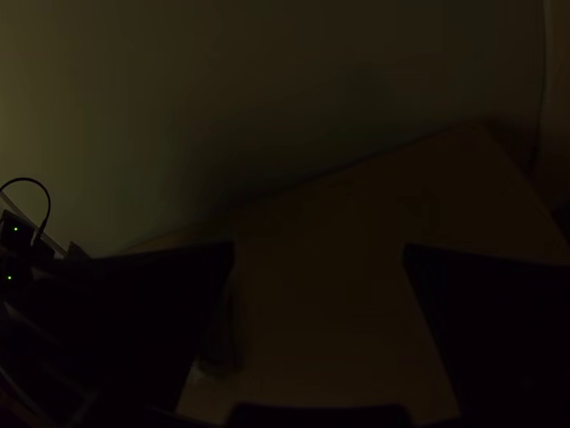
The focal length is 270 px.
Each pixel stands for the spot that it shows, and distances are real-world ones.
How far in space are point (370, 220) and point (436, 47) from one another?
1.137 ft

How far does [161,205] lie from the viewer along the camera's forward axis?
680mm

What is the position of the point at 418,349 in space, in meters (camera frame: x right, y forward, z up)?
(0.162, 0.289, -0.180)

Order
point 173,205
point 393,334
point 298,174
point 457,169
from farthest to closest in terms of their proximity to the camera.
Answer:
point 173,205, point 298,174, point 457,169, point 393,334

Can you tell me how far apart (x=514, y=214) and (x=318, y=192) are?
1.221 ft

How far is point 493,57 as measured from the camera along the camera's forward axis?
1.195 feet

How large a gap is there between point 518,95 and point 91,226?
51.55 inches

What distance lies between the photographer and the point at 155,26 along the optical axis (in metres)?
0.345

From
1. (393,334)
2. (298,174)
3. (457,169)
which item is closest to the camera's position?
(393,334)

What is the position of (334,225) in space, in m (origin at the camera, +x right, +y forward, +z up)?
(0.087, 0.478, -0.021)

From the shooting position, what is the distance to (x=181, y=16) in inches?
13.28

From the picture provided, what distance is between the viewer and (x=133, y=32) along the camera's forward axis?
13.61 inches

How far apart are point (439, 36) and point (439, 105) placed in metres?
0.152

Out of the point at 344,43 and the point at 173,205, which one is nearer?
the point at 344,43

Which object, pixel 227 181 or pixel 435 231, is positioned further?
pixel 227 181

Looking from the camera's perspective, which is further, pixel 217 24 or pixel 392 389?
pixel 217 24

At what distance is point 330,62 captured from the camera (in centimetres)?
41.0

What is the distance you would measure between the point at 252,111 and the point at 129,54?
273 millimetres

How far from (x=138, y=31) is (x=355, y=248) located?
533mm

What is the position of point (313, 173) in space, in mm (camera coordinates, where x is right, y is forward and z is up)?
(64, 603, 89)

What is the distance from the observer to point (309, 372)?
0.341 m

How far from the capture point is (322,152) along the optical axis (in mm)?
557

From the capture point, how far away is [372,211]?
45.4cm
